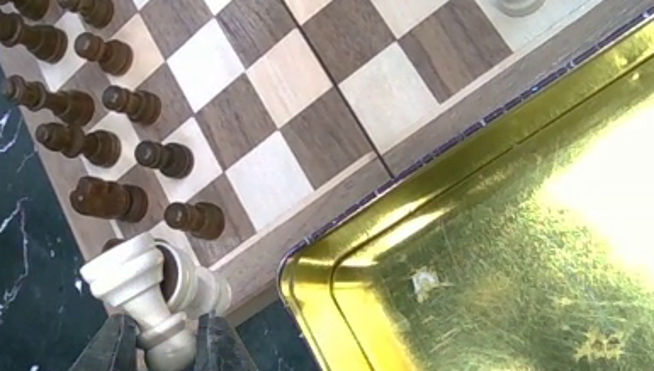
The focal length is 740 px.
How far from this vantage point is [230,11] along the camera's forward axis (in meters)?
0.318

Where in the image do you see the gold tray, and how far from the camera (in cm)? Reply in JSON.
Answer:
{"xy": [591, 220], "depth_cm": 27.3}

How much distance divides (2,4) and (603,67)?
265 millimetres

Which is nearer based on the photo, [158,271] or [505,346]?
[158,271]

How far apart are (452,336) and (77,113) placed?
19.4 centimetres

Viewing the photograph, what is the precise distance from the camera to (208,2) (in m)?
0.324

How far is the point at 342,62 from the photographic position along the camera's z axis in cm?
29.5

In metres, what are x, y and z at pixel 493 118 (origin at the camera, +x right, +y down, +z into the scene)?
(0.050, -0.020, 0.240)

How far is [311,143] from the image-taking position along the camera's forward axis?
0.969 feet

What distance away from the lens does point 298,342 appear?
1.028 feet

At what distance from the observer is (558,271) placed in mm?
275

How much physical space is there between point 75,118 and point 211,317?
0.222 metres

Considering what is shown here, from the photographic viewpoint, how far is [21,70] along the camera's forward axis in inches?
14.43

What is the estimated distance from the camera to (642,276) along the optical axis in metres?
0.265

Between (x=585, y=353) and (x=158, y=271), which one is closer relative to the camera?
(x=158, y=271)

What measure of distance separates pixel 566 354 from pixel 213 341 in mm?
183

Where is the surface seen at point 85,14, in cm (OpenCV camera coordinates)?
(-11.2, -7.9, 33.5)

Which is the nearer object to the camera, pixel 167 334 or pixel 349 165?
pixel 167 334
